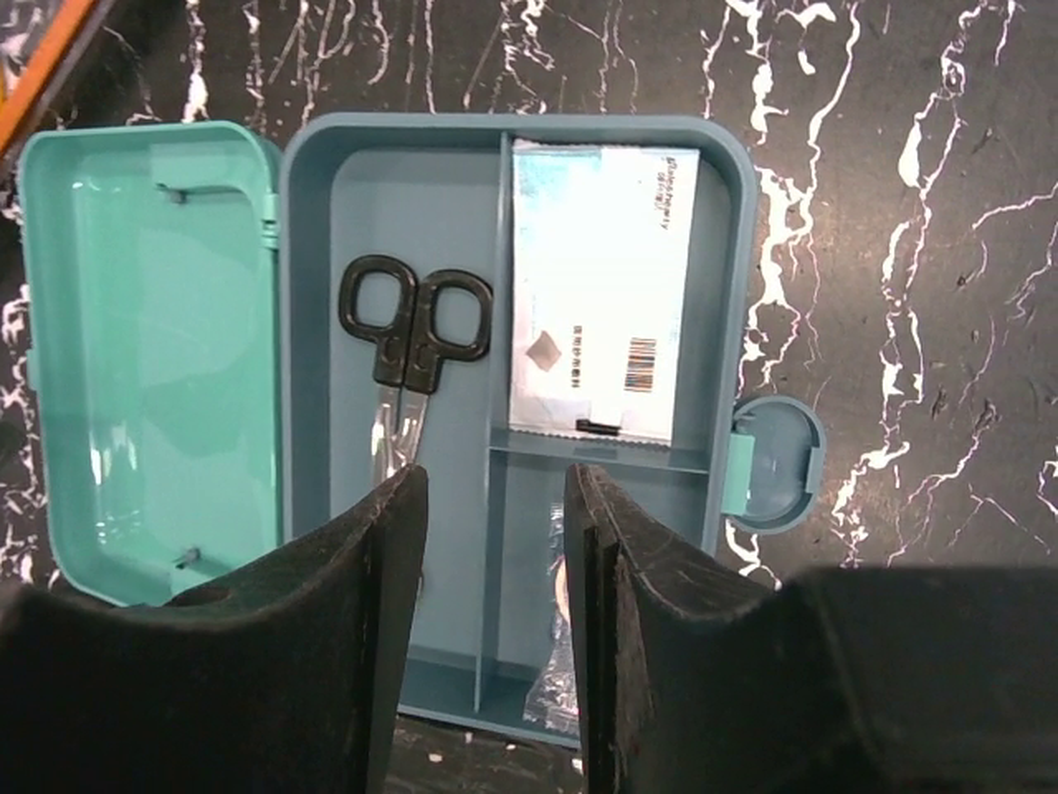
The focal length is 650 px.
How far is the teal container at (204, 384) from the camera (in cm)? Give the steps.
Physical span ≈ 37.9 cm
Edge pixels: (43, 429), (820, 429)
Apparent span = 820 - 43 = 777 px
Depth = focal length × physical span / apparent span = 650 × 37.9 / 777 = 31.7 cm
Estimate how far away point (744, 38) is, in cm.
29.6
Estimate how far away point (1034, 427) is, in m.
0.30
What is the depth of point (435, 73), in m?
0.33
